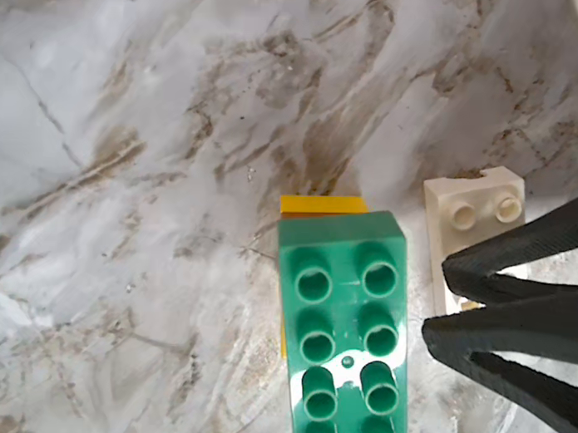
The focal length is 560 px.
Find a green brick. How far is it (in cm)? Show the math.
Position in the image: (342, 255)
Endpoints: (285, 346), (408, 337)
Size in pixels = √((408 − 285)² + (346 − 337)²) = 123 px
Physical size ≈ 3.3 cm
Depth = focal length × physical size / size in pixels = 560 × 3.3 / 123 = 15.0 cm
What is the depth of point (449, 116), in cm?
21.4
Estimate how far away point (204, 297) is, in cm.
22.9
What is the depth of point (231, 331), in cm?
23.5
